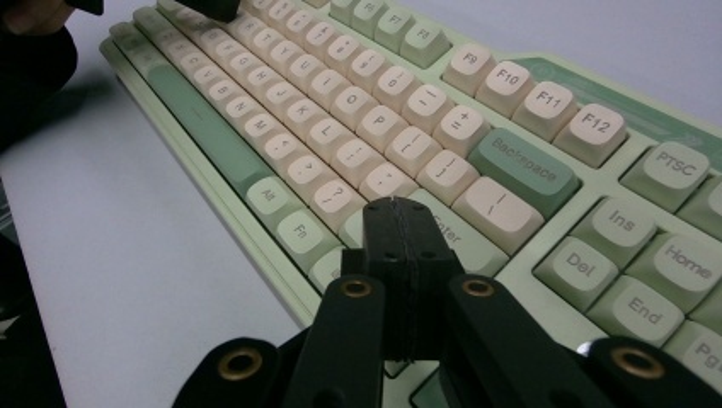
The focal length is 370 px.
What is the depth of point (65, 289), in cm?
18.1
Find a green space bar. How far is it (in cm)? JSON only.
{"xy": [227, 148], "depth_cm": 17.1}
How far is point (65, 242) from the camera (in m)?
0.20
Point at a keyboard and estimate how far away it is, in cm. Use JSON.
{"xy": [327, 106], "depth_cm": 17.5}
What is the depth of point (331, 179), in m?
0.15
